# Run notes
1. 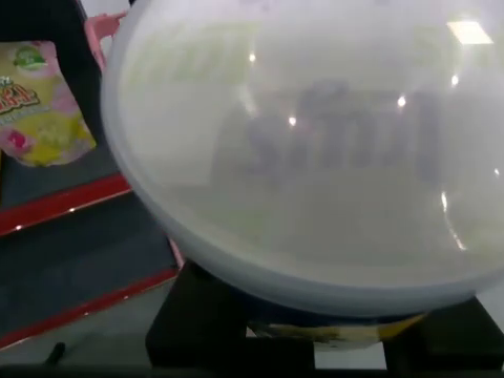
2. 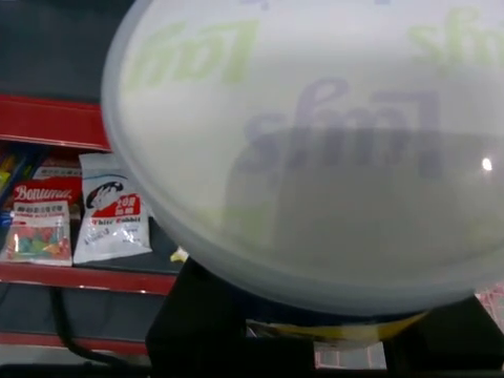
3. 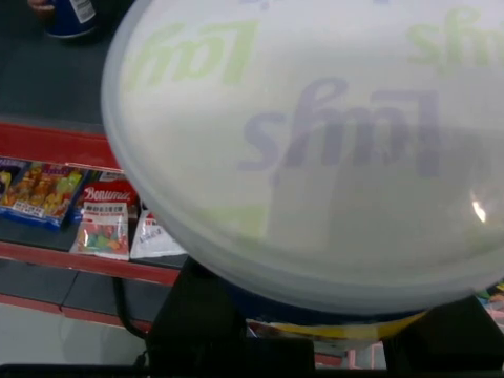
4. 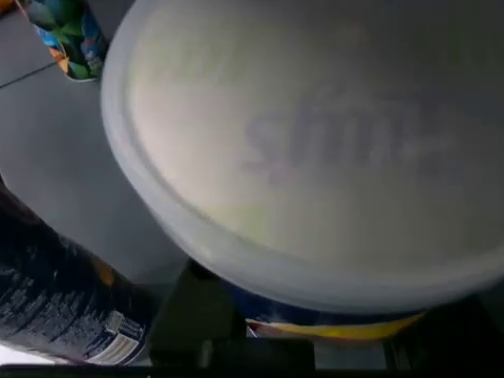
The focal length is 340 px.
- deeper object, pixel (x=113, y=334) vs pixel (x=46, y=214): pixel (x=46, y=214)
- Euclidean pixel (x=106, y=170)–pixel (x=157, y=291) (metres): 0.15
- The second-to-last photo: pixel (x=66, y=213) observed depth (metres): 0.79
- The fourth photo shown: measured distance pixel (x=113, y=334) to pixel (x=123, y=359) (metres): 0.03
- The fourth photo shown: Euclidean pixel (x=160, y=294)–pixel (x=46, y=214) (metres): 0.15
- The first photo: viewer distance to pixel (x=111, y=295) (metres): 0.96
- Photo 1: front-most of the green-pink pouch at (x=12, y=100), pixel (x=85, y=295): green-pink pouch at (x=12, y=100)
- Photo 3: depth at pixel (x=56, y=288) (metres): 1.15
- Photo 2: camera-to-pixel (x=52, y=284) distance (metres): 0.70
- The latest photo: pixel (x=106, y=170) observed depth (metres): 0.37
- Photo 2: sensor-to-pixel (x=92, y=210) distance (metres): 0.68
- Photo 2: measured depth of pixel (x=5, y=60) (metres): 0.33
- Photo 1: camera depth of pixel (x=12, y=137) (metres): 0.59
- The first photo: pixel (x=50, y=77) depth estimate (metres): 0.53
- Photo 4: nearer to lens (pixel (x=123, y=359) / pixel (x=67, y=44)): pixel (x=123, y=359)
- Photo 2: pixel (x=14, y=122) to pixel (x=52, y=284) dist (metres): 0.48
